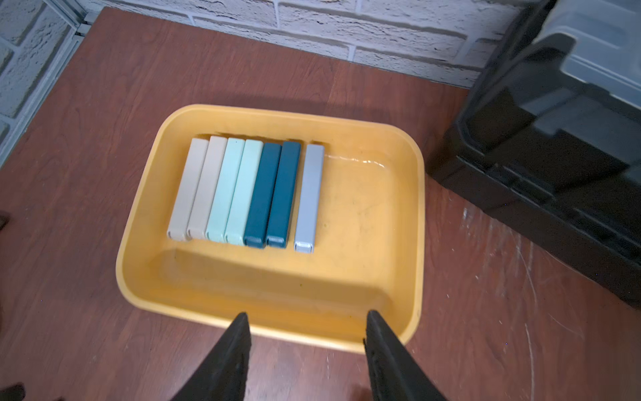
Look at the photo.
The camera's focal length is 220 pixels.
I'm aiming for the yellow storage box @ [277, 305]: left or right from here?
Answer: left
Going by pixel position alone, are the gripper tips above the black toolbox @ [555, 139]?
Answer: no
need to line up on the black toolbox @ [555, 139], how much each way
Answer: 7.9 in right, then 1.8 in up
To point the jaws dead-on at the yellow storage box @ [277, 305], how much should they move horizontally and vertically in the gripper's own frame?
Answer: 1.9 in left, then 6.8 in down
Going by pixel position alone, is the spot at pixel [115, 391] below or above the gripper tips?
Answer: below
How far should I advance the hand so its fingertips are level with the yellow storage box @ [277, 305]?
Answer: 6.0 in
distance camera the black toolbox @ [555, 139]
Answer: 7.3 in
